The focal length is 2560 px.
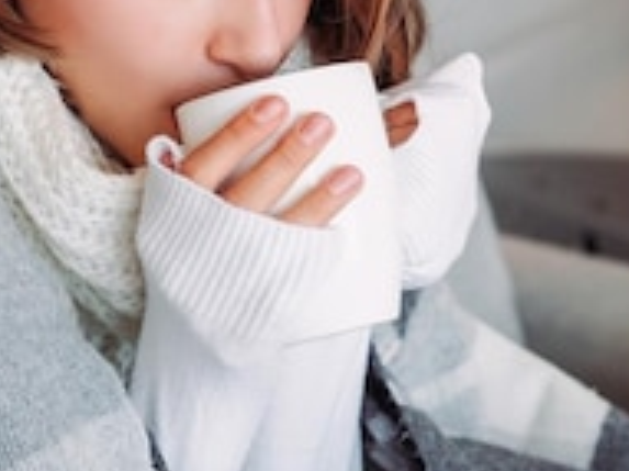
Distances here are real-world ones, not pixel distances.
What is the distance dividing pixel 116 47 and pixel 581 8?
4.14 ft

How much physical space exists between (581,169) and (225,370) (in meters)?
1.22

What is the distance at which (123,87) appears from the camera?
3.53ft

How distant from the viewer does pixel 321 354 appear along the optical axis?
109 cm

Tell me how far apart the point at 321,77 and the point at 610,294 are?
22.5 inches

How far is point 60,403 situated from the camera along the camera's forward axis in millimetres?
1030

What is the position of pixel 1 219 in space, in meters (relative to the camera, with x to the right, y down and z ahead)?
(-0.13, -0.01, 1.05)

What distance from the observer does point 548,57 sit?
2317 millimetres

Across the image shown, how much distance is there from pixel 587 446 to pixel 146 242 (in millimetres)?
394

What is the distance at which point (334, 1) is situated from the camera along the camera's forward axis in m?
1.16

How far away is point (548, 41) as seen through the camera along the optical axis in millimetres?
2303

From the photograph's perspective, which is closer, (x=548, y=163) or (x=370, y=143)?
(x=370, y=143)

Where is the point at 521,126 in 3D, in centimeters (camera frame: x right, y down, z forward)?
(19, -10, 236)

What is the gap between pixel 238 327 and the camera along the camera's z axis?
101 centimetres

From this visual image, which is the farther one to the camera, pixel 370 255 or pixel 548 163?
pixel 548 163

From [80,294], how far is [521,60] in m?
1.26

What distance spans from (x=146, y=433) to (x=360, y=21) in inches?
8.8

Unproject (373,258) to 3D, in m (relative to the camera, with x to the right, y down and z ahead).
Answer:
(0.02, 0.01, 1.04)

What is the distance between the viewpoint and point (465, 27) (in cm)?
229

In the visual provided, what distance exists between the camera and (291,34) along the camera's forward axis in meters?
1.07
